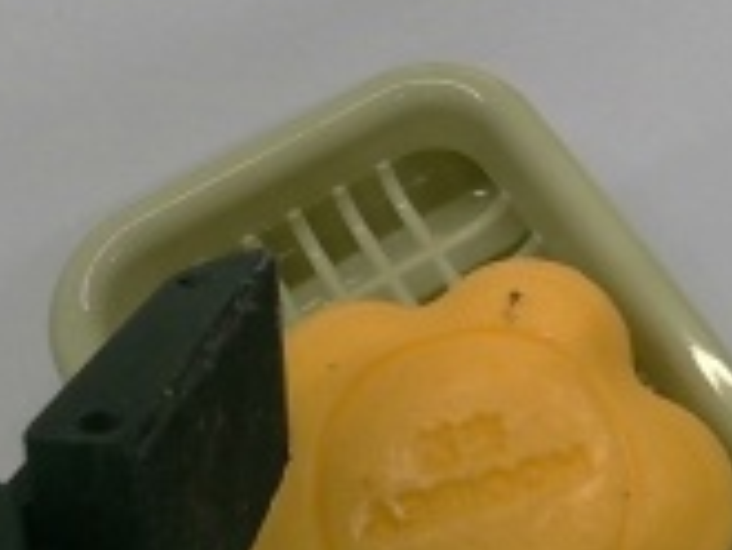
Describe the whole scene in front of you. A pale green dish with rounded corners and a slatted grid inside sits on a plain light grey surface. An orange-yellow bar with a scalloped edge and worn lettering pressed into its top lies in the dish. A dark gripper finger reaches in from the left, overlapping the dish and next to the bar.
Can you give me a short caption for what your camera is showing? A flower-shaped orange-yellow soap rests in a pale green dish beside a dark gripper finger.
Is the soap @ (494, 503) more in the foreground than the spot at (161, 135)? yes
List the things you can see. I can see an orange-yellow scalloped soap, a pale green slatted dish, a dark gripper finger and a light grey surface.
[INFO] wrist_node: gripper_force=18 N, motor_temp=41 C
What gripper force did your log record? The log recorded a gripper force of 18 N.
distance from camera to the spot at (352, 547), in inches? No need to be exact. about 4 in
